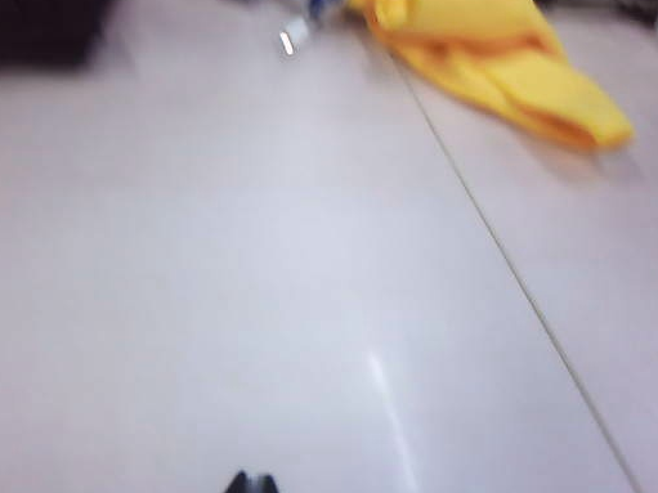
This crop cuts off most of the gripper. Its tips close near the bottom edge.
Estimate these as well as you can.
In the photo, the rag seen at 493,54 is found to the right of the gripper.
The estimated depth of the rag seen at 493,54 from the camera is 453 millimeters.
